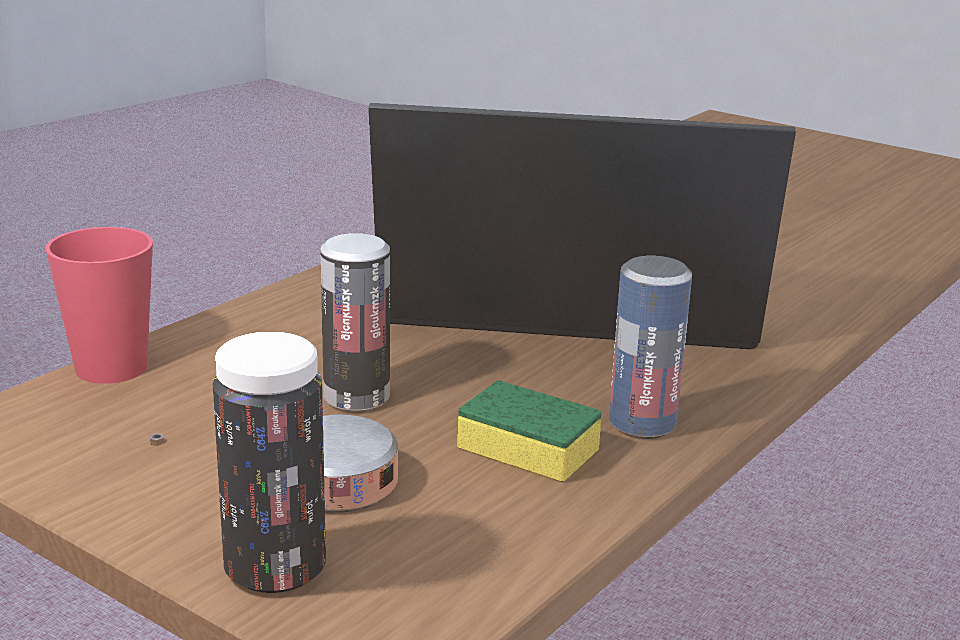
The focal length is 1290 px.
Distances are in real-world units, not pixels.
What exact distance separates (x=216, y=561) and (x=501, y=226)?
40.6cm

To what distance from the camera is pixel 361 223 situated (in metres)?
3.36

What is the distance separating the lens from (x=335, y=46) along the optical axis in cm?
449.1

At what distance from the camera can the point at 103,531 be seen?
33.71 inches

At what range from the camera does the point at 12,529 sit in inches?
35.02

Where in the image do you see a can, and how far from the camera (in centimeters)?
(355, 322), 98.3 centimeters

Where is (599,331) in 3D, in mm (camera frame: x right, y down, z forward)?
(107, 10, 1156)

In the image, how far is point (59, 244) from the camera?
104.6cm

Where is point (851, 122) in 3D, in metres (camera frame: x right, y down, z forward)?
(0.949, -0.505, 3.297)

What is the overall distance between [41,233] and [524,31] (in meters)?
1.56

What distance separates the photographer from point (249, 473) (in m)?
0.76

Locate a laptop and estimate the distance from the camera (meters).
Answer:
(573, 217), 1.089 meters

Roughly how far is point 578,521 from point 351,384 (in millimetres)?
224

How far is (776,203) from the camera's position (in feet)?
3.48

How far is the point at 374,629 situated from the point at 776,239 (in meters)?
0.51

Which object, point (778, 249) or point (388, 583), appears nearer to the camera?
point (388, 583)

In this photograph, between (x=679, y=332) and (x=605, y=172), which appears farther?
(x=605, y=172)

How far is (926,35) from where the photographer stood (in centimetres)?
310.5

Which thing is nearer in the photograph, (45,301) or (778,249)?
(778,249)
